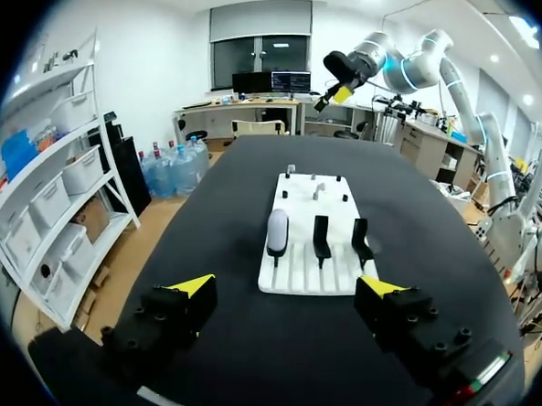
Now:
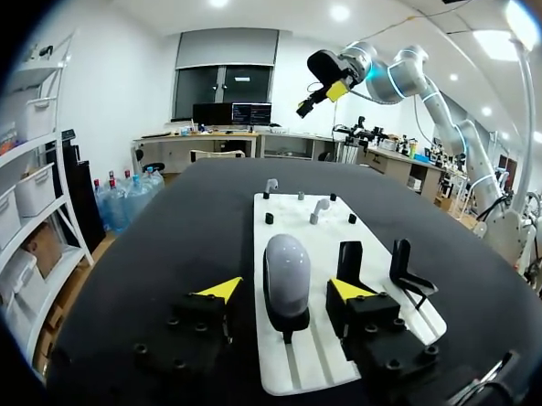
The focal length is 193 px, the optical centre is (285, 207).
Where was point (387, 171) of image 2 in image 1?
[422, 146]
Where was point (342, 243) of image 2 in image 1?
[316, 216]
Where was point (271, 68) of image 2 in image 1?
[308, 37]
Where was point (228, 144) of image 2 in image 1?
[269, 111]
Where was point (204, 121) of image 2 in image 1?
[244, 89]
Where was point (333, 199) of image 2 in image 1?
[338, 180]
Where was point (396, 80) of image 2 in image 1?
[408, 73]
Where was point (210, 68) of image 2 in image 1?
[246, 38]
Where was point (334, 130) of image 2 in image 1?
[374, 100]
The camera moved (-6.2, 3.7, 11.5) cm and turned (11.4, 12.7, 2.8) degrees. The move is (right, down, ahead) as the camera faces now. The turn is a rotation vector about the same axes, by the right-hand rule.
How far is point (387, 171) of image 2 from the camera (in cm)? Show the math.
Match in image 1: (422, 146)
Lens distortion: too large to triangulate
Estimated depth ≈ 171.6 cm
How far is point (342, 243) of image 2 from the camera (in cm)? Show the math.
Match in image 1: (316, 216)
Lens distortion: small
Corrected for the turn = (316, 216) rotated by (-11.4, -12.7, -2.8) degrees = (274, 255)
Shift in x = 274 - 342 = -68 px
Pixels from centre = 274 - 285 = -11 px
Depth = (focal length × move right - pixels from centre × move ahead) / shift = (193 × (-6.2) - (-11) × 11.5) / (-68) = (-1196.6 - (-126.5)) / (-68) = -1070.1 / (-68) = 15.7 cm
